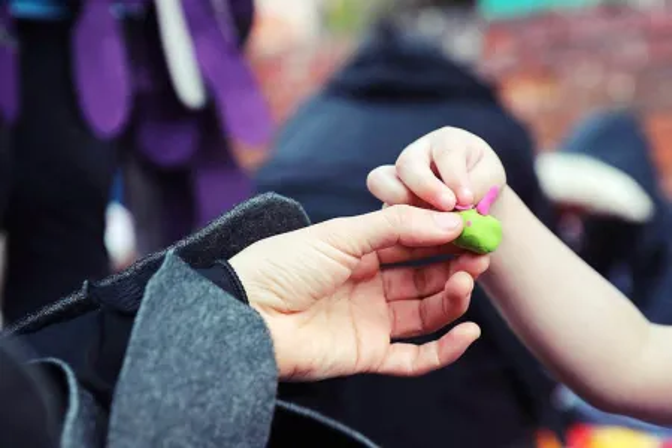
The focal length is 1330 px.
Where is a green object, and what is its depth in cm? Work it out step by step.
Pixel: (480, 233)
Endpoints: (460, 214), (498, 245)
Size in the image = √((498 - 460)² + (245 - 214)²) = 49 px
Real size ≈ 2.8 cm
Depth = focal length · real size / size in the image = 1330 · 2.8 / 49 = 76.0 cm
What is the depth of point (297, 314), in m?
0.762
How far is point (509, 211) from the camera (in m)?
0.834
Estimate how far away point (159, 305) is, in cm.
67.2
